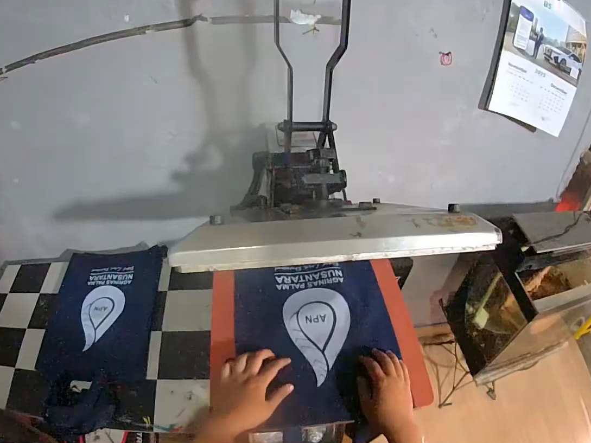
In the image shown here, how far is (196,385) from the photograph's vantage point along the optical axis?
627 millimetres

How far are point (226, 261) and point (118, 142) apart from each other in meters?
0.613

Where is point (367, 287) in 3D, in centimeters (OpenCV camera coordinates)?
(15.0, 13.3, 66.5)

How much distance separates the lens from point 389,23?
0.659 m

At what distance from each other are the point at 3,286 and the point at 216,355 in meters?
0.809

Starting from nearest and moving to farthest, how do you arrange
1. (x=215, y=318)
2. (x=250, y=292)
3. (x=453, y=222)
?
(x=453, y=222), (x=215, y=318), (x=250, y=292)

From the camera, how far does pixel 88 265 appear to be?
2.733ft

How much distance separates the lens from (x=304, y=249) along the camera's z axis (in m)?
0.324

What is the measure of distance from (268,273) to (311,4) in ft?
1.960

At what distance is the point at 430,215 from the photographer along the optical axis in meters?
0.361

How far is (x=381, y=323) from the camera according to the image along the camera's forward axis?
1.994 ft

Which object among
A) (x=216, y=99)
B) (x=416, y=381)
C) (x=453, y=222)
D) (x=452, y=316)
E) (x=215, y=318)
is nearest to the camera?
(x=453, y=222)

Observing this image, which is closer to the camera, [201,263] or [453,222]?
[201,263]

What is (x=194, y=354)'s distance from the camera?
67.5cm

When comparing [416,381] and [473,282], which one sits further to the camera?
[473,282]

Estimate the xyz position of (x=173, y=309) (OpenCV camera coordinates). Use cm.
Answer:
(-29.8, 21.3, 75.7)

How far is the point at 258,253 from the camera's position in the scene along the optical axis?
32.0 cm

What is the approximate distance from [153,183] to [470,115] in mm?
895

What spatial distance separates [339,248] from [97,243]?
2.786ft

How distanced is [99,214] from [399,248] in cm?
83.7

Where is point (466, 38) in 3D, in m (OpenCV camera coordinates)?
(0.451, -0.484, 0.685)

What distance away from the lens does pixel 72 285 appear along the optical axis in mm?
765

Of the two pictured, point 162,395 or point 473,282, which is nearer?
point 162,395
